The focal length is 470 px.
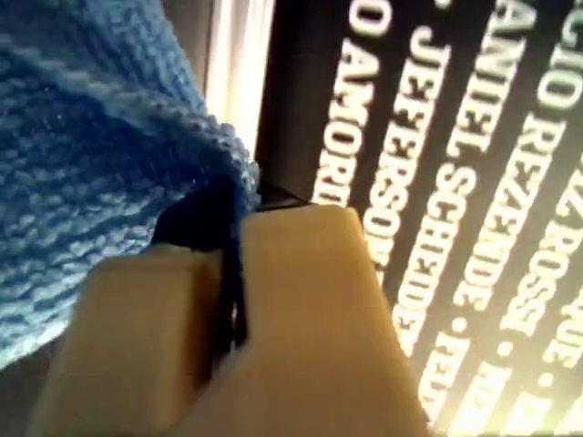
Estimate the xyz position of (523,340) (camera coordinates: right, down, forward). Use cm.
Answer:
(19.2, 8.9, 39.4)

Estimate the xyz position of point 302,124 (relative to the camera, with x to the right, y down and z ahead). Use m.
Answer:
(0.002, -0.087, 0.355)

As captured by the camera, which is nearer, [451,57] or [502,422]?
[451,57]

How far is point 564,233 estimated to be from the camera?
0.345 meters

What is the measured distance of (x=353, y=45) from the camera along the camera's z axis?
1.056 feet

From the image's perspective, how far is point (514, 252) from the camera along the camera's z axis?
361 millimetres

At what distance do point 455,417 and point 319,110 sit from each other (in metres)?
0.323

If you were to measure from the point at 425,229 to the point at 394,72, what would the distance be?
12.4 centimetres

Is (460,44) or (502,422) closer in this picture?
(460,44)

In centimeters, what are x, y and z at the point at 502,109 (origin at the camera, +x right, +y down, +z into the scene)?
(14.0, -8.8, 31.7)

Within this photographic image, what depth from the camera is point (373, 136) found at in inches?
13.66

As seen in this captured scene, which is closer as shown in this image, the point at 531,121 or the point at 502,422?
the point at 531,121

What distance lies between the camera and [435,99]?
325 millimetres

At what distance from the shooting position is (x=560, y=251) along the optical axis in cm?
35.1

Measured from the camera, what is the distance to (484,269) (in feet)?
1.226

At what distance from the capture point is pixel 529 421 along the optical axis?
431 mm

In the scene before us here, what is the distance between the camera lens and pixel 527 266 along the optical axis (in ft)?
1.191

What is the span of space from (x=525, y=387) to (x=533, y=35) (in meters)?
0.298

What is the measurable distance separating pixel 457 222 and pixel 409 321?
0.105 metres

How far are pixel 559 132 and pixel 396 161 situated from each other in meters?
0.113

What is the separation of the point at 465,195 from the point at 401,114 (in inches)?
3.10
